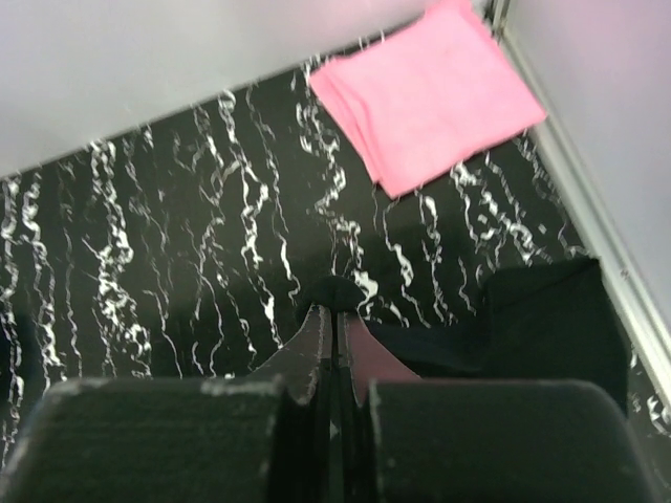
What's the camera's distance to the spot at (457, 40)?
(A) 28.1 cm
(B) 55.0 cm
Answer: (B) 55.0 cm
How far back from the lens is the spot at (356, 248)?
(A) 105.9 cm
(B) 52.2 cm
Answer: (B) 52.2 cm
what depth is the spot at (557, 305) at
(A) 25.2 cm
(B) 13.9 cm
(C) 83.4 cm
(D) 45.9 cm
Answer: (D) 45.9 cm
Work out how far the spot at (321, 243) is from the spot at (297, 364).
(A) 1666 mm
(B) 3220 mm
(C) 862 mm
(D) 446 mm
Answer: (D) 446 mm
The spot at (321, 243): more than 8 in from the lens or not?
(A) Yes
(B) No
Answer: (A) Yes
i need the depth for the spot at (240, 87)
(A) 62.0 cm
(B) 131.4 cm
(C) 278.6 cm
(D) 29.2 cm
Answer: (A) 62.0 cm
